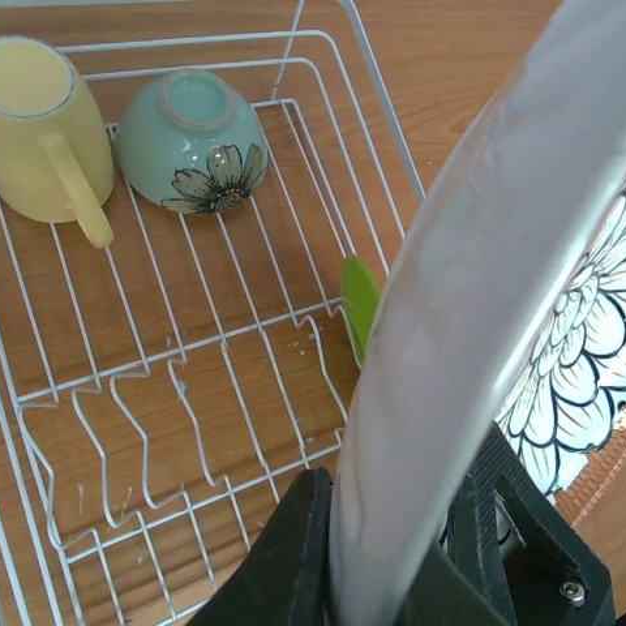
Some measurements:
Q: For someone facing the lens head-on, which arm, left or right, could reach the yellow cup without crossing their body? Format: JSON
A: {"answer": "right"}
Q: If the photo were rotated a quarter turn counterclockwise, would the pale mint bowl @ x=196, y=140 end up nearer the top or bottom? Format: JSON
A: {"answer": "bottom"}
